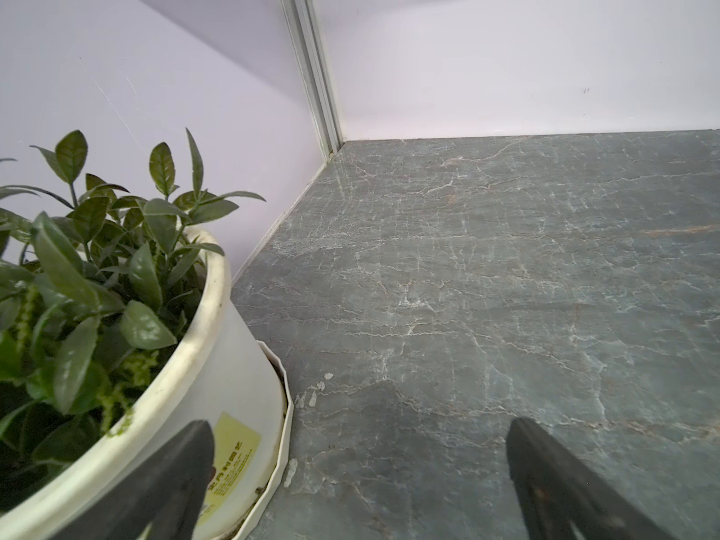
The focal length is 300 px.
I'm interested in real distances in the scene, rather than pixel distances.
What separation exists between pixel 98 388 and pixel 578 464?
151mm

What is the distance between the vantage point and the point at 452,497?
0.190 metres

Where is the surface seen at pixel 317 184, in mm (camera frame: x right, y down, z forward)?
(-69, -128, 483)

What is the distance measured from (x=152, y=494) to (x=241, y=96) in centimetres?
44.8

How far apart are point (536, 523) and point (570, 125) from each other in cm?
51.8

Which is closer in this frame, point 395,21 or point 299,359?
point 299,359

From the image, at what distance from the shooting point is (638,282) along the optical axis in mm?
260

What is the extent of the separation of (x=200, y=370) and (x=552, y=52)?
0.526m

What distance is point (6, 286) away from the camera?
0.342 feet

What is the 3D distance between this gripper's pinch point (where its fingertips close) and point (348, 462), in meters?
0.141

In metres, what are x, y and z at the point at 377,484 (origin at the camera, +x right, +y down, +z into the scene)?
(0.011, 0.132, 0.202)

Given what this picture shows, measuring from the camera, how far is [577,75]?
1.352ft

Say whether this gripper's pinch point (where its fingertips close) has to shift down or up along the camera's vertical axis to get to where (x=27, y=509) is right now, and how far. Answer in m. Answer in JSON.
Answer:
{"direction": "down", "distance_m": 0.019}

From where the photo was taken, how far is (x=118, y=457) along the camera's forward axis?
0.102m

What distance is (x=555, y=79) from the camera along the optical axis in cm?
42.3

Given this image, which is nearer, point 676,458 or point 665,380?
point 676,458

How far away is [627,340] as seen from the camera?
230 mm

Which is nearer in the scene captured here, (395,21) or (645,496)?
(645,496)

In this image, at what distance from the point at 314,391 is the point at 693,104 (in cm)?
55.8

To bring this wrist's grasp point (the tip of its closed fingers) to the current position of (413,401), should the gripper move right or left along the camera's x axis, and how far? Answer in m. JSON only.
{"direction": "right", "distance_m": 0.043}

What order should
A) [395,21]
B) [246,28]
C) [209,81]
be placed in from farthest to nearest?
[395,21]
[246,28]
[209,81]

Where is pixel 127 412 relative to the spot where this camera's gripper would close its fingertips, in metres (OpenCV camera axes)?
(-0.079, -0.002, 0.011)

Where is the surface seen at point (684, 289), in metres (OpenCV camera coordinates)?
(0.259, 0.014, 0.248)

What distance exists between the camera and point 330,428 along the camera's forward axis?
0.759 feet

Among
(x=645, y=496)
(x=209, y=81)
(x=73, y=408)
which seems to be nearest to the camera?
(x=73, y=408)

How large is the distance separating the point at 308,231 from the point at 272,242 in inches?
1.98

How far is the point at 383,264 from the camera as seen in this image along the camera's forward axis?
33.4 cm
